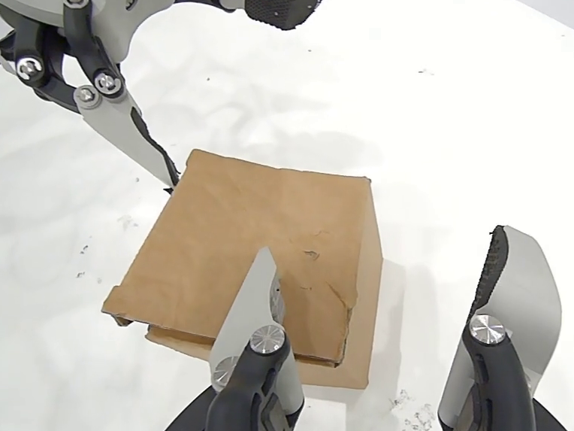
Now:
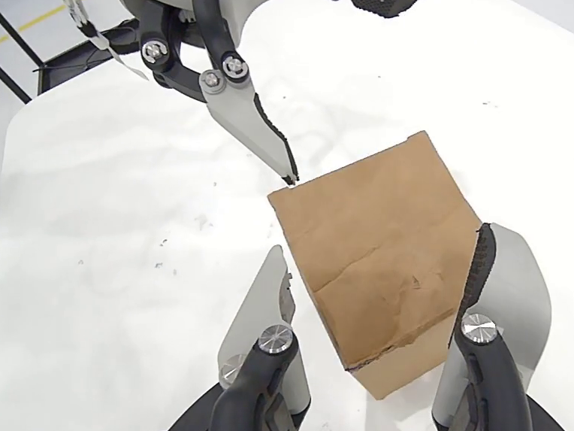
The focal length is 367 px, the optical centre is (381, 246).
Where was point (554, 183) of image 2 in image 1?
[497, 151]
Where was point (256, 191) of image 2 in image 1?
hidden
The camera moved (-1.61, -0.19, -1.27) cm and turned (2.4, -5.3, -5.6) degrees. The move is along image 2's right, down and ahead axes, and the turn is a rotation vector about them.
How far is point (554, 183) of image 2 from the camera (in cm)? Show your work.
Match in image 1: (497, 151)
Lens distortion: too large to triangulate
Estimated depth ≈ 26.7 cm
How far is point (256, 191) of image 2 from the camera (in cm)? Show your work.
Match in image 1: hidden, so can't triangulate
Estimated depth ≈ 30.6 cm
